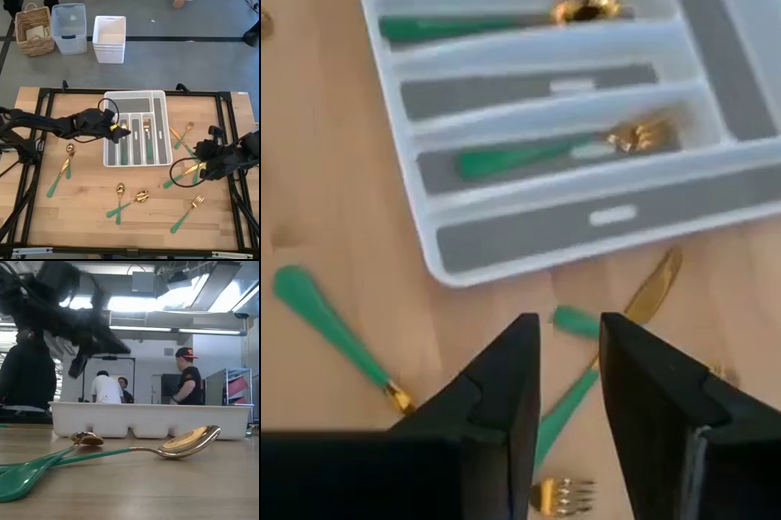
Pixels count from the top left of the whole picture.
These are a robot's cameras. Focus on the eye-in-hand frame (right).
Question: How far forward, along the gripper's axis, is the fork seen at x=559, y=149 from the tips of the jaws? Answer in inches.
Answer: 11.5 in

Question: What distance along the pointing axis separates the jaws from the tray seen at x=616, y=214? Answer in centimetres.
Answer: 27.6 cm

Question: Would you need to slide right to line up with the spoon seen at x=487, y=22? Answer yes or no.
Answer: No

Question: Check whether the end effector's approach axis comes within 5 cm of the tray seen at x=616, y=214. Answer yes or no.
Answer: No

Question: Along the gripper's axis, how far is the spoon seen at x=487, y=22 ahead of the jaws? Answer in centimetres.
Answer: 33.9 cm

